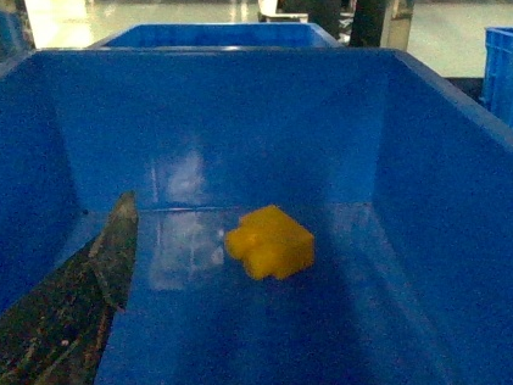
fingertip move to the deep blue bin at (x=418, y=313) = 9.1 cm to the right, 24.4 cm down and 18.1 cm forward
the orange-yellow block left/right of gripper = left
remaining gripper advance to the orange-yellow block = 23.5 cm
